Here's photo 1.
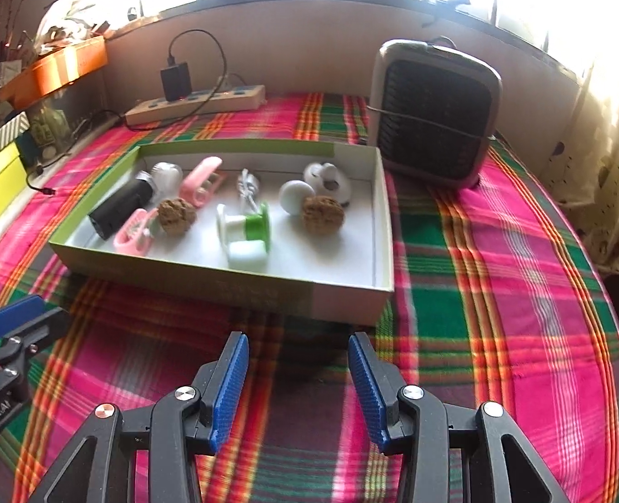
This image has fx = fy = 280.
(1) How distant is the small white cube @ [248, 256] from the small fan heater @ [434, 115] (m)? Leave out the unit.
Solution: 0.189
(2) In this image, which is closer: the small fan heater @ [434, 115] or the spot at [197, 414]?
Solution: spot at [197, 414]
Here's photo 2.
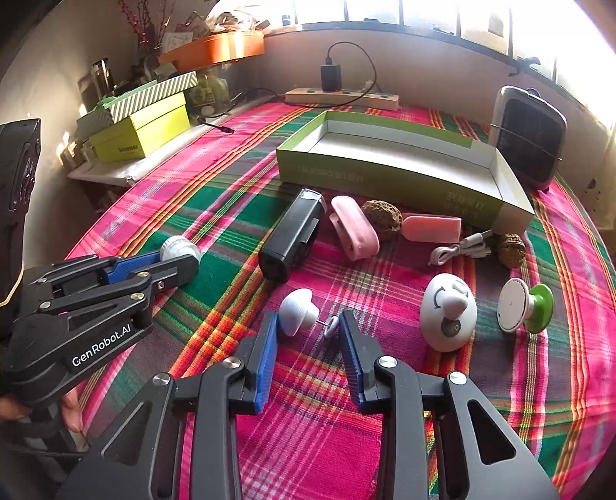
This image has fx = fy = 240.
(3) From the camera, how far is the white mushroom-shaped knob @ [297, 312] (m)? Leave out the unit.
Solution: 0.110
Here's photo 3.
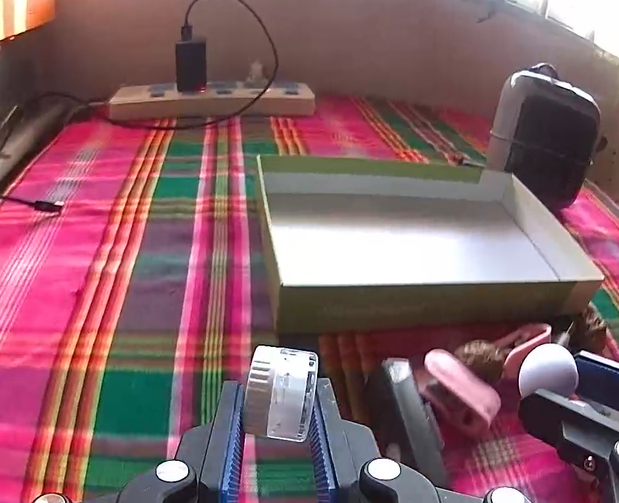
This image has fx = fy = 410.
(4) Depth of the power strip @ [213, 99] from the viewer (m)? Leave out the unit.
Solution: 0.452
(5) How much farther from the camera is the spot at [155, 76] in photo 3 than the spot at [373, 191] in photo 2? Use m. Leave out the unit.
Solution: 0.335
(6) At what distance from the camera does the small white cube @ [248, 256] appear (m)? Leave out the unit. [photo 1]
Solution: 0.182
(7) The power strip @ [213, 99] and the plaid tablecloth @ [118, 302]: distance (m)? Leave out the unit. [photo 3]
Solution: 0.318
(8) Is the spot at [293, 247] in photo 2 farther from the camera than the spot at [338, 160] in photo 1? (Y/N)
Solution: N.
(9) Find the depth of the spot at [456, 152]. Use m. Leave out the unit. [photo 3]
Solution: 0.469
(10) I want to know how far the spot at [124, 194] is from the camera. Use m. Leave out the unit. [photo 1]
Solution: 0.190
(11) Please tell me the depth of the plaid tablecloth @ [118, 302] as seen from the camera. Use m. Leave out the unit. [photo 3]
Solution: 0.215
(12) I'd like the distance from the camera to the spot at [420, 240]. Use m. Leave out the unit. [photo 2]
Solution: 0.148
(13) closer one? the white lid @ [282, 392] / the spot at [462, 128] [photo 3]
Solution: white lid @ [282, 392]
